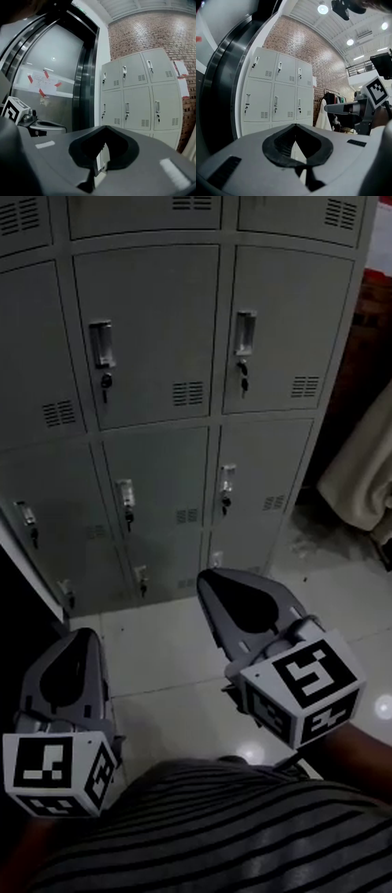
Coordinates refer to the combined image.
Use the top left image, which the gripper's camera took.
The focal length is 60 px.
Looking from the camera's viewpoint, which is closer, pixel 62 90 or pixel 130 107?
pixel 130 107

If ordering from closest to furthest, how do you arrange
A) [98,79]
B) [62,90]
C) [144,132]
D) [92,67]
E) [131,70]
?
[144,132], [131,70], [62,90], [92,67], [98,79]

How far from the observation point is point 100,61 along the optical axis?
0.938 metres

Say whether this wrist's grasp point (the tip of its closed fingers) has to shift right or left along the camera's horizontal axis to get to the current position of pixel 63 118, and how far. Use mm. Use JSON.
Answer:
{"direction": "left", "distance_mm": 414}

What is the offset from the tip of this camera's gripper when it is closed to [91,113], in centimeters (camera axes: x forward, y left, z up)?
(53.8, 8.9, -12.2)

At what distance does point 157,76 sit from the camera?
1.150 feet

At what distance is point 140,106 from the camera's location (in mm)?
448

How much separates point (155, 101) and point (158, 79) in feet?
0.687

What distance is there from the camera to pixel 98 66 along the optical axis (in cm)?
88.4

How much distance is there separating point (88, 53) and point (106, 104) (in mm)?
899

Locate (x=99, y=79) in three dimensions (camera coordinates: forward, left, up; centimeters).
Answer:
(85.2, -1.6, 27.4)

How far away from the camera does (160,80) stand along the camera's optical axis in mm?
330

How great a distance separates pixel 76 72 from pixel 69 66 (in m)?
0.126

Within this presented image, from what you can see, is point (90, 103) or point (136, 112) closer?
point (136, 112)

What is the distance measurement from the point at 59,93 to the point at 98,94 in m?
0.497

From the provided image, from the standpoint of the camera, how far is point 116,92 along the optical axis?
63.2cm

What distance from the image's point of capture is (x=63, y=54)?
2.149ft

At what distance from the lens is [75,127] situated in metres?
0.701

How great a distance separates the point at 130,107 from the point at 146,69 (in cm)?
42.9

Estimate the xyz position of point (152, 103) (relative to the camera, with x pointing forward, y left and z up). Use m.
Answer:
(0.373, -0.474, -0.049)

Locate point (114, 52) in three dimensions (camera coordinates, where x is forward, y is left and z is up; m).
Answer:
(1.190, -0.371, 1.150)

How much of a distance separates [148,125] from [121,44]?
1780 millimetres

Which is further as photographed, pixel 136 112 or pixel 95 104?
pixel 95 104

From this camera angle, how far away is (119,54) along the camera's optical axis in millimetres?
1079

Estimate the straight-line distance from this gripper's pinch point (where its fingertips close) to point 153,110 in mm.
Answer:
532

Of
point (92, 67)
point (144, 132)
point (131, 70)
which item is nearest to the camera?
point (144, 132)

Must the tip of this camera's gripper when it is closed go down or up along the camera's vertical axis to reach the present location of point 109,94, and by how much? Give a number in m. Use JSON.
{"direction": "up", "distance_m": 0.091}
